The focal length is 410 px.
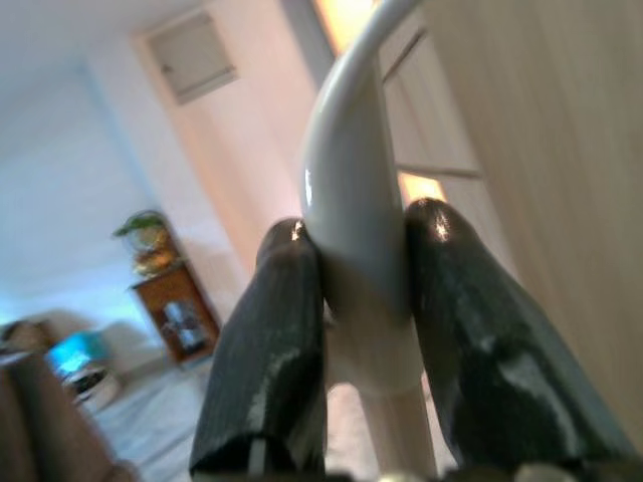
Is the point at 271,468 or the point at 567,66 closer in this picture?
the point at 271,468

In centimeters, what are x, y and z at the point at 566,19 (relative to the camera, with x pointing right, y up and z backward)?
(46.1, 40.1, -76.8)

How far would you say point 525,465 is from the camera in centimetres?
9.0

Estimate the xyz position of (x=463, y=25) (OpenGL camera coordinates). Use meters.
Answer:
(0.270, 0.394, -0.773)

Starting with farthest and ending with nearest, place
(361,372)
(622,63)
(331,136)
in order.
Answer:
1. (622,63)
2. (361,372)
3. (331,136)

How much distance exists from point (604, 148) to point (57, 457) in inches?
52.18

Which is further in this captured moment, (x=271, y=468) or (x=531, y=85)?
(x=531, y=85)

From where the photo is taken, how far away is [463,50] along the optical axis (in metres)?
0.781

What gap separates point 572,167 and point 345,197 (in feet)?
2.913

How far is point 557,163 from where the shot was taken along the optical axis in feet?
2.640

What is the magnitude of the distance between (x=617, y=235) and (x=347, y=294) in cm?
94.9

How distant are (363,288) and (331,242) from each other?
1.2 cm

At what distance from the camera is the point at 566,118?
0.793 meters

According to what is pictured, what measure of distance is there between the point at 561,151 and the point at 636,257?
0.276 m

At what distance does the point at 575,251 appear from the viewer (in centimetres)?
83.1

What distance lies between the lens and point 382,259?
8.1 centimetres

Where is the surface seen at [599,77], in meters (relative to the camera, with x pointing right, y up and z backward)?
(0.533, 0.297, -0.781)

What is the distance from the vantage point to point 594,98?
78.6 cm

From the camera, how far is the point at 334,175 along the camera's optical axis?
7.4cm

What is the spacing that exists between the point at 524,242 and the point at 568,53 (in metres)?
0.370

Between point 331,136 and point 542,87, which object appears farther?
point 542,87

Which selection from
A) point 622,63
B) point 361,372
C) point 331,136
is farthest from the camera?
point 622,63

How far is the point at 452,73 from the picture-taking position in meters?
0.788
